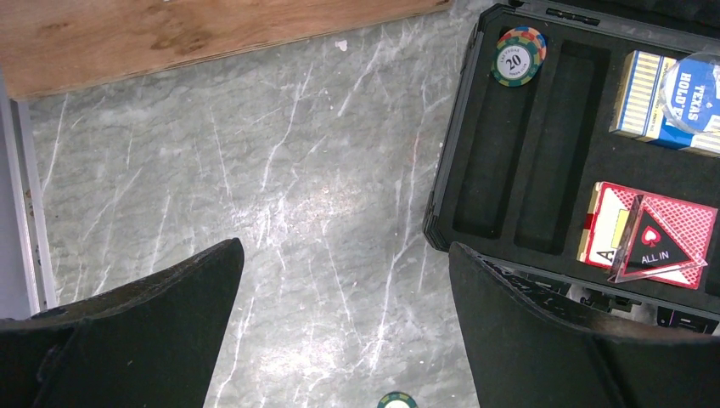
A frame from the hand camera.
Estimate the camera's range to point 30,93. 35.5 cm
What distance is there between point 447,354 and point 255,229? 22.3 cm
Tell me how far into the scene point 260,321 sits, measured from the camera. 35.8 cm
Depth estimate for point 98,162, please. 36.5 cm
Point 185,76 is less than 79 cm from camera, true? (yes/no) yes
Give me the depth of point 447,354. 35.2 cm
